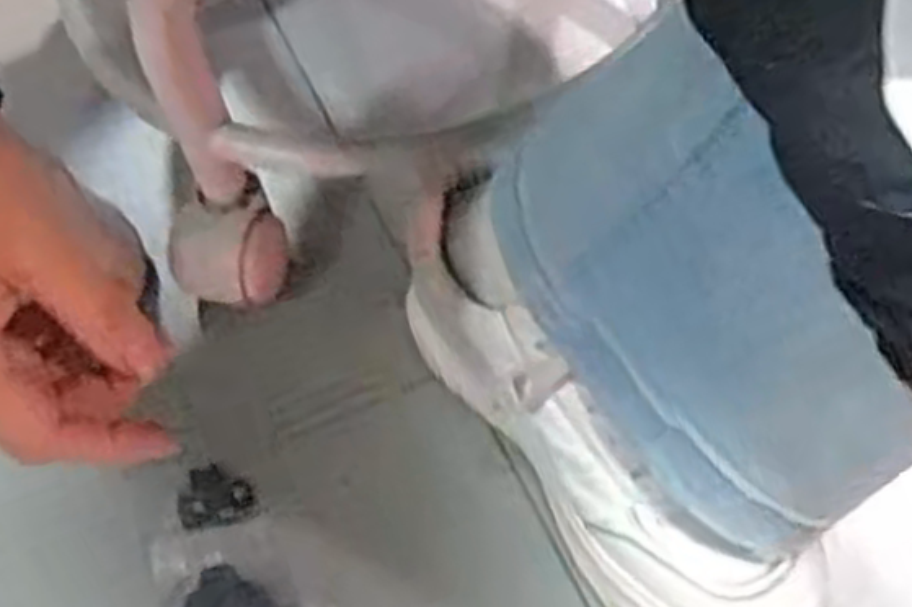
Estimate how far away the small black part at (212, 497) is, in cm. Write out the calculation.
Edges: (176, 500), (258, 500)
Physical size ≈ 3.7 cm
Size in the image = 258 − 176 = 82 px
Focal length ≈ 1200 px
Distance = focal length × physical size ÷ size in the image = 1200 × 3.7 ÷ 82 = 54.1 cm
